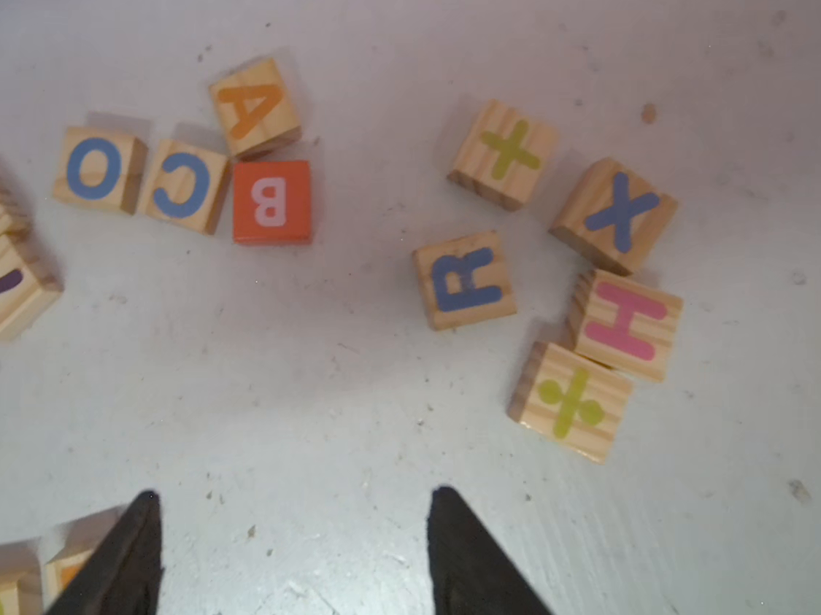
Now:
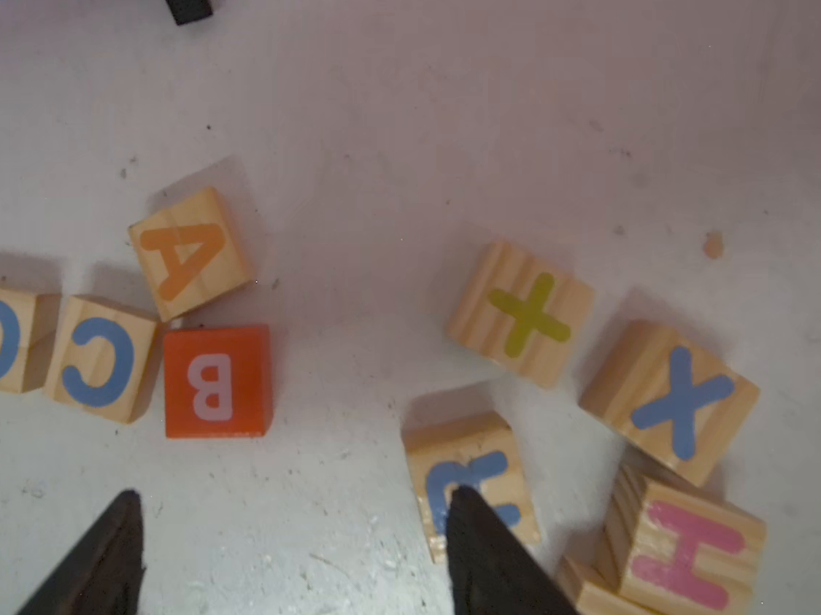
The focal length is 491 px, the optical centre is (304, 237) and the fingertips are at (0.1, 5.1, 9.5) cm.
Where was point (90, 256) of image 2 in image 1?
[174, 118]
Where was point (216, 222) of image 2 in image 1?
[275, 83]
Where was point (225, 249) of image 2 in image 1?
[282, 102]
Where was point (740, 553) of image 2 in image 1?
[663, 319]
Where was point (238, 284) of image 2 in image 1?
[291, 128]
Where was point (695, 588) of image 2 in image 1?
[631, 345]
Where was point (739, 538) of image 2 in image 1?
[663, 308]
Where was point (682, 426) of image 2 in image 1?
[622, 228]
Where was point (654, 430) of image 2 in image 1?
[602, 232]
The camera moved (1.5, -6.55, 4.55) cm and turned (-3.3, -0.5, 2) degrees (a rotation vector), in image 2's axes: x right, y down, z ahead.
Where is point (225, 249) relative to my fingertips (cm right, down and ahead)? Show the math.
In image 1: (282, 102)
Lens distortion: small
Corrected for the turn = (282, 102) rotated by (3.3, 0.5, -2) degrees = (281, 72)
Shift in y = 72 - 249 = -177 px
Pixels from centre = 72 - 237 = -165 px
Depth = (focal length · move down - pixels from centre · move ahead) / shift = (491 · (-6.55) - (-165) · 4.55) / (-177) = (-3216.05 - (-750.75)) / (-177) = -2465.3 / (-177) = 13.9 cm
Right of the camera = (x - centre x) · depth / focal length = (225 - 304) · 13.9 / 491 = -2.2 cm
Down from the camera = (y - centre y) · depth / focal length = (249 - 237) · 13.9 / 491 = 0.3 cm
From the fingertips = (right, down, depth) - fingertips = (-2.2, 0.3, 13.9) - (0.1, 5.1, 9.5) = (-2.3, -4.8, 4.4) cm
Would closing now pinch that exact spot? no
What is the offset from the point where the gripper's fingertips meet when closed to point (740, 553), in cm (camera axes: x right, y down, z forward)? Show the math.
In image 1: (663, 319)
Lens distortion: small
Corrected for the turn = (663, 319) rotated by (3.3, 0.5, -2) degrees = (669, 278)
Shift in y = 278 - 553 = -275 px
Pixels from centre = 278 - 237 = 41 px
Depth = (focal length · move down - pixels from centre · move ahead) / shift = (491 · (-6.55) - 41 · 4.55) / (-275) = (-3216.05 - 186.55) / (-275) = -3402.6 / (-275) = 12.4 cm
Right of the camera ≈ 11.1 cm
Down from the camera ≈ 7.5 cm
From the fingertips = (right, down, depth) - fingertips = (11.1, 7.5, 12.4) - (0.1, 5.1, 9.5) = (11.0, 2.4, 2.9) cm
Would closing now pinch that exact spot? no
